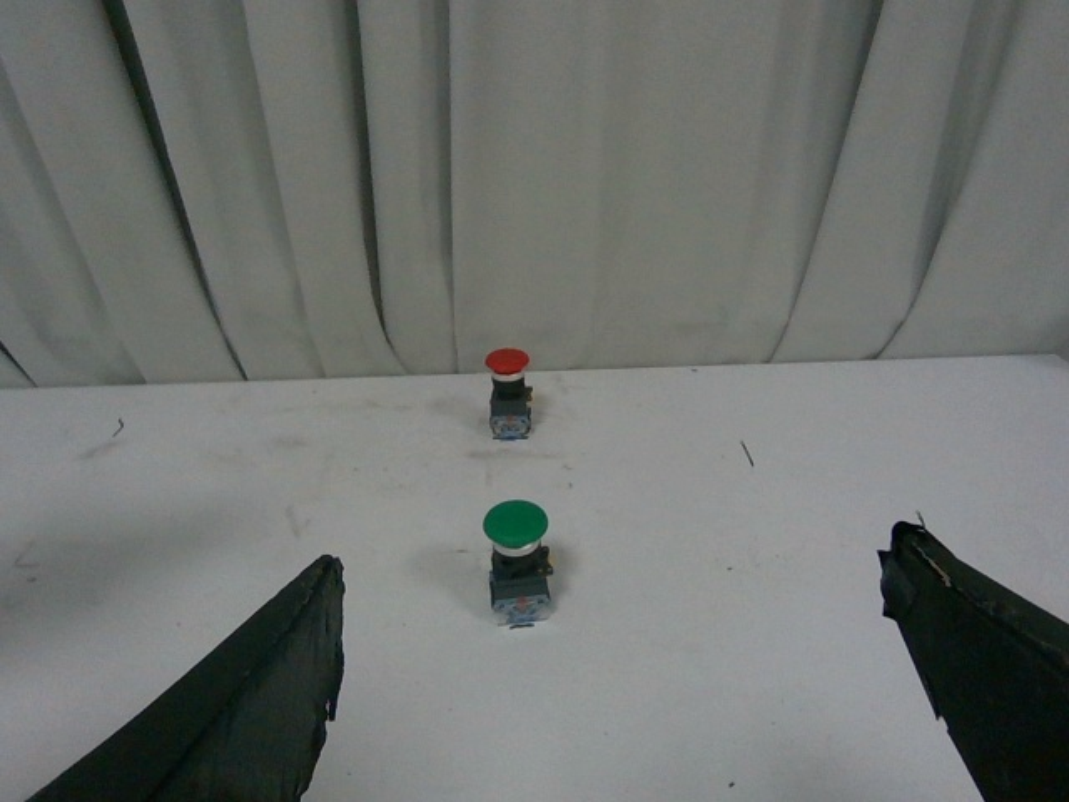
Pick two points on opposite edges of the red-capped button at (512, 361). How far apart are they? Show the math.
Physical size ≈ 3.7 cm
Endpoints: (485, 361), (528, 361)
Size in pixels = 528 - 485 = 43 px
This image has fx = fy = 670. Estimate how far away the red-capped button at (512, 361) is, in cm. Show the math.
Depth = focal length · physical size / size in pixels = 670 · 3.7 / 43 = 57.7 cm
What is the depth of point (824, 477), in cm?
54.5
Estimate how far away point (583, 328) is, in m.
0.675
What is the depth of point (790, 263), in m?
0.641
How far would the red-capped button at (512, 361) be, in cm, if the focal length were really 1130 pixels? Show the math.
Depth = focal length · physical size / size in pixels = 1130 · 3.7 / 43 = 97.2 cm
